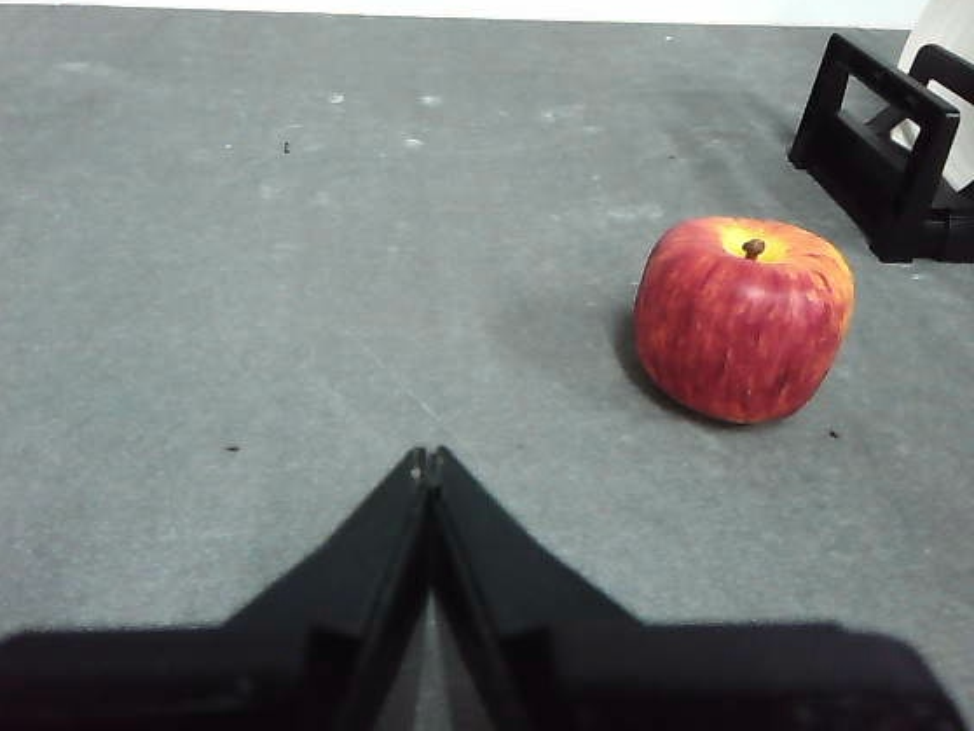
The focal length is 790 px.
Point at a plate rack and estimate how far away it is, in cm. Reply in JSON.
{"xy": [889, 149], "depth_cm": 41.1}
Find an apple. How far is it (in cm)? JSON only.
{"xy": [744, 320], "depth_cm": 26.1}
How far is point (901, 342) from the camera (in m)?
0.344
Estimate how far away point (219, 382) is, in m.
0.301
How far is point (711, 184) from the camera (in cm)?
45.9
